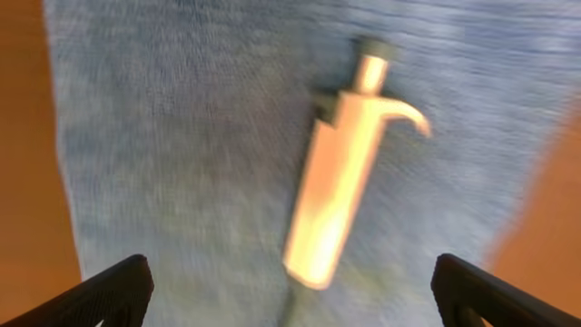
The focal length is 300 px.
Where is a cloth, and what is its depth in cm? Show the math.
Pixel: (182, 136)
Opposite edges: (59, 163), (534, 163)
Apparent span = 534 − 59 = 475 px
Real span ≈ 29.5 cm
Distance = focal length × real span / apparent span = 300 × 29.5 / 475 = 18.6 cm
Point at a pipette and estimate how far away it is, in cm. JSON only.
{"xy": [340, 196], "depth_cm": 16.5}
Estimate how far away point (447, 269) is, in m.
0.084
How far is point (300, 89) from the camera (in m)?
0.165
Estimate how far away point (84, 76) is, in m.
0.170
